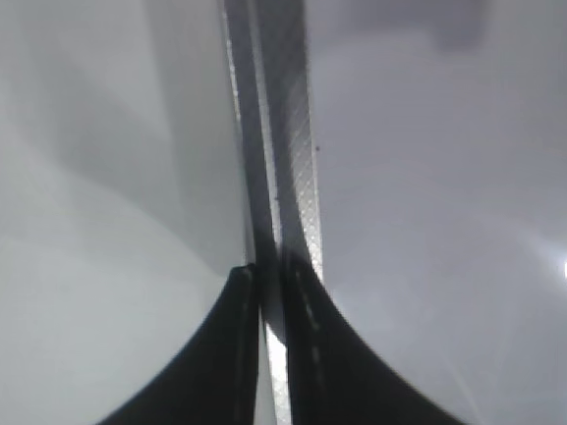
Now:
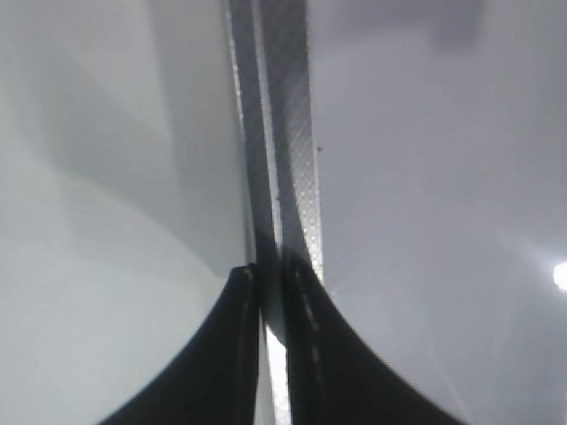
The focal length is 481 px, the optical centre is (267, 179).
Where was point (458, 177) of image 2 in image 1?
[473, 171]
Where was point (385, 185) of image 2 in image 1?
[399, 181]
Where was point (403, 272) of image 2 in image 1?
[417, 267]
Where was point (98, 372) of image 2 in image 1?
[113, 367]
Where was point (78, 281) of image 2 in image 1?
[93, 276]
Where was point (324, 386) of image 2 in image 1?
on the gripper
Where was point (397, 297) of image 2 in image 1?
[411, 293]
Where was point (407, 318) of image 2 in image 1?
[421, 314]
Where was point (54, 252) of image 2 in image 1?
[70, 248]
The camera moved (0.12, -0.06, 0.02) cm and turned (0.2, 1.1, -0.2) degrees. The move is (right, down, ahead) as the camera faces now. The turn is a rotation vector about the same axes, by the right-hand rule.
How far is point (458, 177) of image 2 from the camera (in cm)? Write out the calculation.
In image 1: (473, 171)
Lens distortion: small
Without the rotation = (473, 171) rotated by (-0.2, -1.1, 0.2) degrees = (462, 173)
Parallax in x = 462 - 458 = 4 px, too small to triangulate
Depth ~ 12.1 cm
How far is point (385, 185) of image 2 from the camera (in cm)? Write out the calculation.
In image 1: (399, 181)
Lens distortion: small
Without the rotation = (399, 181) rotated by (-0.2, -1.1, 0.2) degrees = (389, 183)
Parallax in x = 389 - 385 = 4 px, too small to triangulate
Depth ~ 12.1 cm
